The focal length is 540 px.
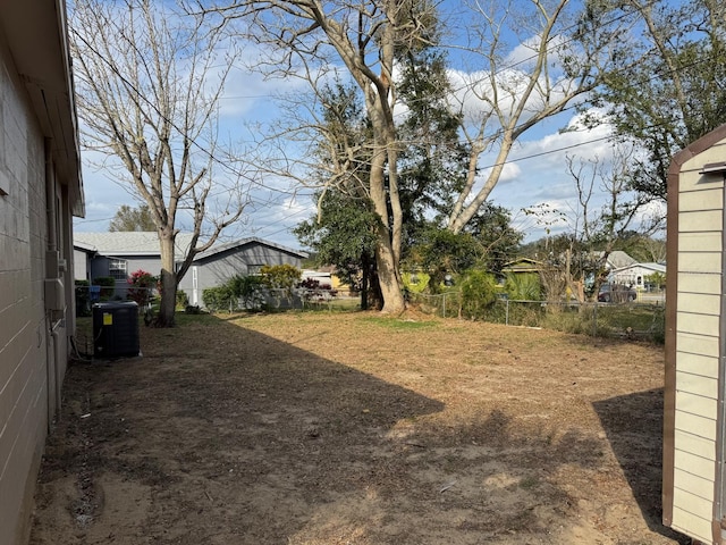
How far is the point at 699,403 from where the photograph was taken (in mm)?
3008

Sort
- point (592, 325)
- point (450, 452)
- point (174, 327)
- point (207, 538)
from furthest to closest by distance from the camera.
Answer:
1. point (174, 327)
2. point (592, 325)
3. point (450, 452)
4. point (207, 538)

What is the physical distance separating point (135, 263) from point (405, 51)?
625 inches

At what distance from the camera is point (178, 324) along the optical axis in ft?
52.5

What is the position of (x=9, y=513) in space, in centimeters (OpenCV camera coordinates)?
(-167, 114, 255)

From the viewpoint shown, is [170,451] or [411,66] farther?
[411,66]

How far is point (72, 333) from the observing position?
963 cm

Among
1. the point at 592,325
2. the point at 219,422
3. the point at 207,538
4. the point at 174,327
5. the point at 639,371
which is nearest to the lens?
the point at 207,538

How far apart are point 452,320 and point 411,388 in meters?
9.35

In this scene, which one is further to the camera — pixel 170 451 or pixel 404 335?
pixel 404 335

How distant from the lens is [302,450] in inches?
189

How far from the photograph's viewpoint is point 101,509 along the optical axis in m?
3.61

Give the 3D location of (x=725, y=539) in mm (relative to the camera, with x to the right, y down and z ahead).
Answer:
(1895, 1397, 2830)

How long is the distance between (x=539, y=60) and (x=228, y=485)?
19625 millimetres

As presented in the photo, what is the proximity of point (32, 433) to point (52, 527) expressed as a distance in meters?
0.70

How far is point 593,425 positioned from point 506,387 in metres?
1.84

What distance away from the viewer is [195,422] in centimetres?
565

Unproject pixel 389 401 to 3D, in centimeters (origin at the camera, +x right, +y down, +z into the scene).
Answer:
(32, 156, 657)

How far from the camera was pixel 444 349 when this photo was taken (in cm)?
1089

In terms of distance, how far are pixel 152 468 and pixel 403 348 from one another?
23.8ft

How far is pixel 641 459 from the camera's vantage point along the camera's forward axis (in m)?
4.55

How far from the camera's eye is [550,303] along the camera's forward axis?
47.2 ft

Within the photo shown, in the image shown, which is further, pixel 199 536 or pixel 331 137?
pixel 331 137
